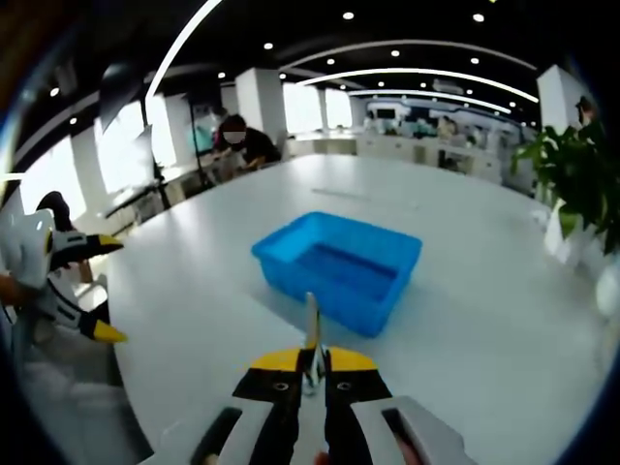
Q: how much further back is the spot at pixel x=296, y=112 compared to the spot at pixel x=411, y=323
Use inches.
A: 160.6 inches
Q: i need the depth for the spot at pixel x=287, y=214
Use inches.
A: 17.2 inches
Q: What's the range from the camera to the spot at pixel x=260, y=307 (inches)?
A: 8.9 inches
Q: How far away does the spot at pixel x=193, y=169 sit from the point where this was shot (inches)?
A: 71.7 inches
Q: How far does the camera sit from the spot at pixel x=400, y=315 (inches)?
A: 7.8 inches
